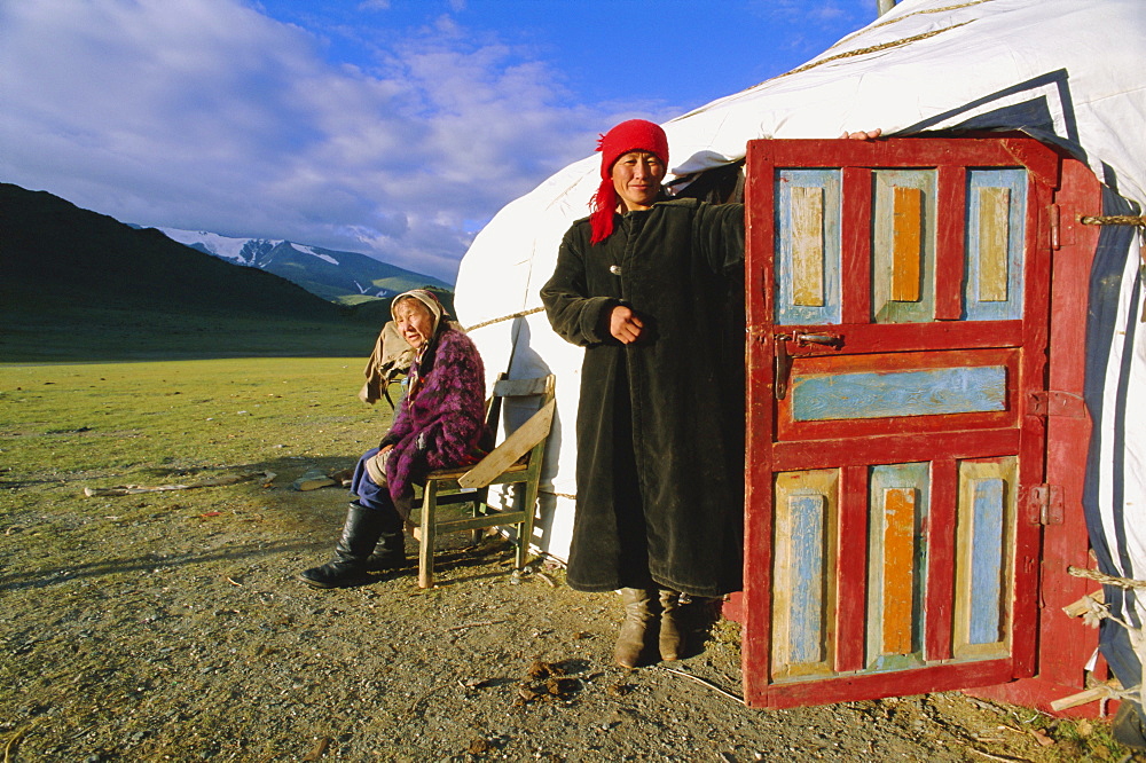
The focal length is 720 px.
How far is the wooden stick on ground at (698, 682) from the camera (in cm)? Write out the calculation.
Edges: (662, 667), (745, 703)
Physical size: about 31.8 cm
Apparent size = sqrt((745 - 662)^2 + (703 - 667)^2) = 90 px
Depth = focal length * physical size / apparent size = 720 * 31.8 / 90 = 254.4 cm
